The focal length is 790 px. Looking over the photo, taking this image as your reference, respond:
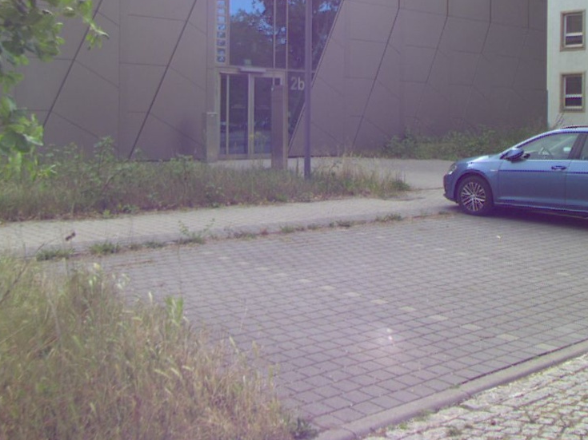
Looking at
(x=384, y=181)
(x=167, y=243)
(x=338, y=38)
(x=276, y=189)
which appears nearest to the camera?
(x=167, y=243)

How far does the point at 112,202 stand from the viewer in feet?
38.0

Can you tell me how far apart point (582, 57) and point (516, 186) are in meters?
36.0

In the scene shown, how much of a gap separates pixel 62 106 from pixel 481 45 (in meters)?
17.5

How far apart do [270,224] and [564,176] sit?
4405mm

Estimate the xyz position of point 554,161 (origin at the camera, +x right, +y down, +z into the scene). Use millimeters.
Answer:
(3839, -846, 11894)

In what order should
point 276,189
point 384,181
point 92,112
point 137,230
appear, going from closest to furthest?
1. point 137,230
2. point 276,189
3. point 384,181
4. point 92,112

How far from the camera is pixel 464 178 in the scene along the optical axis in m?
13.1

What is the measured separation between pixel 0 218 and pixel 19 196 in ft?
1.53

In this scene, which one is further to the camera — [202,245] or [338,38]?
[338,38]

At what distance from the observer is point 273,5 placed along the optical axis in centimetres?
2289

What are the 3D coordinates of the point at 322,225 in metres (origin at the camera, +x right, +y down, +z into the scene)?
(0.37, 0.06, 10.82)

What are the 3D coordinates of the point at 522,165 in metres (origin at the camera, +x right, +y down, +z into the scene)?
(3.45, -0.81, 12.20)

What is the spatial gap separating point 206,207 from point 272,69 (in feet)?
37.7

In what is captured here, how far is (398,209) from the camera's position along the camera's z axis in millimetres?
12790

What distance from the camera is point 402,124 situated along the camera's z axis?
27.3m

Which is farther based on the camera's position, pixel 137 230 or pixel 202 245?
pixel 137 230

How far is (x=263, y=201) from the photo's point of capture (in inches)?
524

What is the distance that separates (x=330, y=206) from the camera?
13.0 metres

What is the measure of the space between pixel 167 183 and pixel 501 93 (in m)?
21.8

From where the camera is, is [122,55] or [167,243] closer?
[167,243]

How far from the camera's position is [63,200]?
36.5 ft

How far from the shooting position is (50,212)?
35.6 ft
